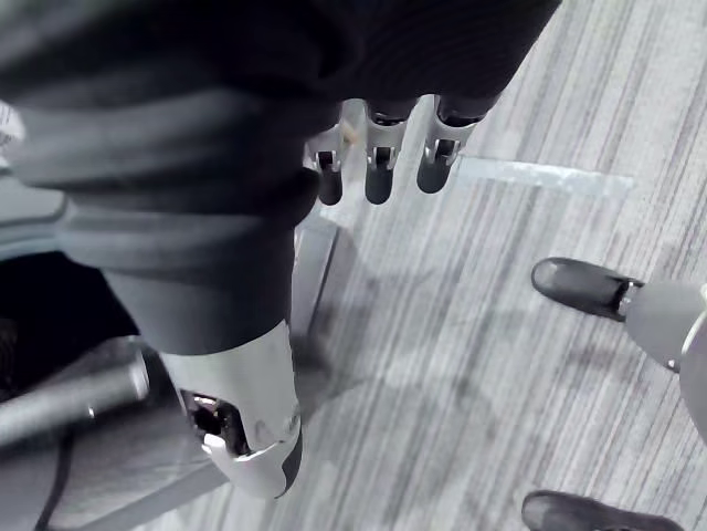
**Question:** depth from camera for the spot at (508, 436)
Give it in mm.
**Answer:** 527 mm

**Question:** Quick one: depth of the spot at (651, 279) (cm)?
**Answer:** 46.6 cm

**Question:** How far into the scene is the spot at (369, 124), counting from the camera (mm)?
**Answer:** 140 mm

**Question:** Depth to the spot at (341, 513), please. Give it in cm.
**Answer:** 63.9 cm

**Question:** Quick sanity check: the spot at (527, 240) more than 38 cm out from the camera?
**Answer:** yes

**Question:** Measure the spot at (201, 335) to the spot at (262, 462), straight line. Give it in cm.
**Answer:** 3.5 cm

